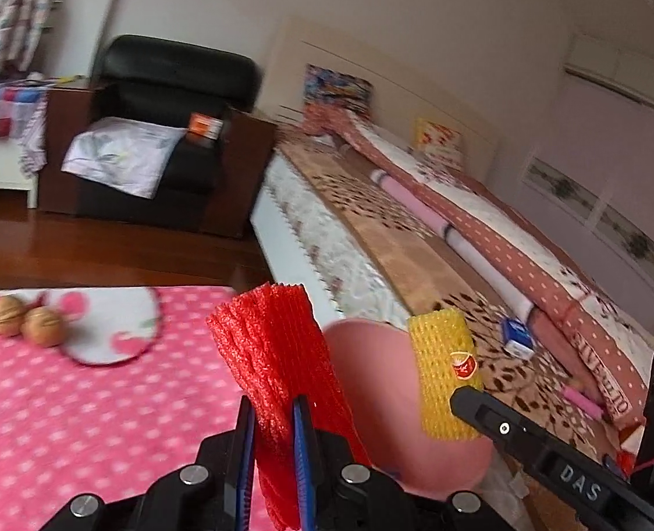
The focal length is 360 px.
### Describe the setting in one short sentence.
It is a bedroom with a wooden floor, a bed and an armchair.

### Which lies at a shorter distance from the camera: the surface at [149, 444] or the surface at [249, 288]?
the surface at [149, 444]

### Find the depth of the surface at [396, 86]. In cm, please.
198.6 cm

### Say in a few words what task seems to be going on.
Moving a red mesh cloth

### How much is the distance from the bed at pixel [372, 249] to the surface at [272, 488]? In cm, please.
69.6 cm

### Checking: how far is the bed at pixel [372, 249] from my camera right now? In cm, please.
77.7 cm

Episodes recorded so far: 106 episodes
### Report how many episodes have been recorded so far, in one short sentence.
So far, 106 episodes have been recorded.

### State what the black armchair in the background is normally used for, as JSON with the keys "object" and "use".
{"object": "black armchair", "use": "sitting"}

